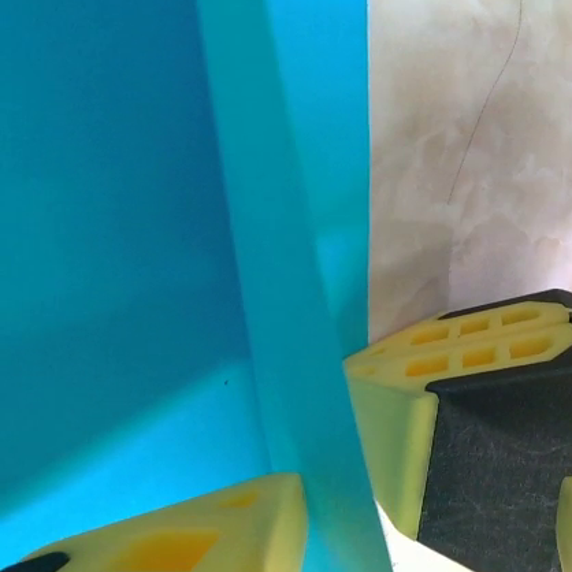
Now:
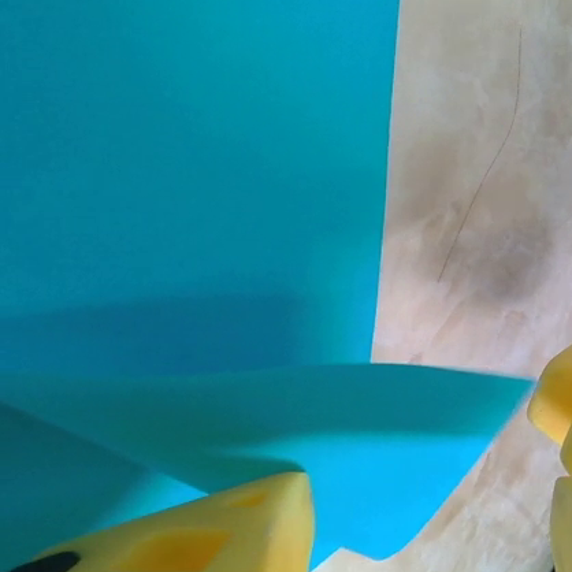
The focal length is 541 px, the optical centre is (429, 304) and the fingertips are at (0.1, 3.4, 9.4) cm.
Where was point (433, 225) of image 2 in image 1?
[433, 143]
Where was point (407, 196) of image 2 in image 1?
[397, 113]
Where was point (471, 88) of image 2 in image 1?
out of view
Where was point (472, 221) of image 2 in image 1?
[481, 139]
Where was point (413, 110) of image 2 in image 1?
[394, 21]
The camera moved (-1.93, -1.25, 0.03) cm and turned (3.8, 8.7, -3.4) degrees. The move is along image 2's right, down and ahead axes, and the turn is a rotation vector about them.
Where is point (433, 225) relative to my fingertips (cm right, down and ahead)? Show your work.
Same point in image 1: (433, 143)
Lens distortion: small
With the camera's turn undone = (433, 143) rotated by (-3.8, -8.7, 3.4) degrees = (359, 178)
Parallax in x = 359 - 433 = -74 px
Pixels from centre = 359 - 429 = -70 px
Depth = (focal length · move right - pixels from centre · move ahead) / parallax = (541 · (-1.93) - (-70) · 0.03) / (-74) = (-1044.13 - (-2.1)) / (-74) = -1042.03 / (-74) = 14.1 cm
Right of the camera = (x - centre x) · depth / focal length = (433 - 429) · 14.1 / 541 = 0.1 cm
Down from the camera = (y - centre y) · depth / focal length = (225 - 304) · 14.1 / 541 = -2.1 cm
From the fingertips = (right, down, depth) - fingertips = (0.1, -2.1, 14.1) - (0.1, 3.4, 9.4) = (0.0, -5.5, 4.7) cm
Between the fingers? no
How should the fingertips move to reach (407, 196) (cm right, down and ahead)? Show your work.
Same point in image 1: (397, 113)
Lens distortion: small
With the camera's turn undone = (397, 113) rotated by (-3.8, -8.7, 3.4) degrees = (325, 145)
Parallax in x = 325 - 407 = -82 px
Pixels from centre = 325 - 429 = -104 px
Depth = (focal length · move right - pixels from centre · move ahead) / parallax = (541 · (-1.93) - (-104) · 0.03) / (-82) = (-1044.13 - (-3.12)) / (-82) = -1041.01 / (-82) = 12.7 cm
Right of the camera = (x - centre x) · depth / focal length = (407 - 429) · 12.7 / 541 = -0.5 cm
Down from the camera = (y - centre y) · depth / focal length = (196 - 304) · 12.7 / 541 = -2.5 cm
From the fingertips = (right, down, depth) - fingertips = (-0.5, -2.5, 12.7) - (0.1, 3.4, 9.4) = (-0.6, -5.9, 3.3) cm
Between the fingers? no
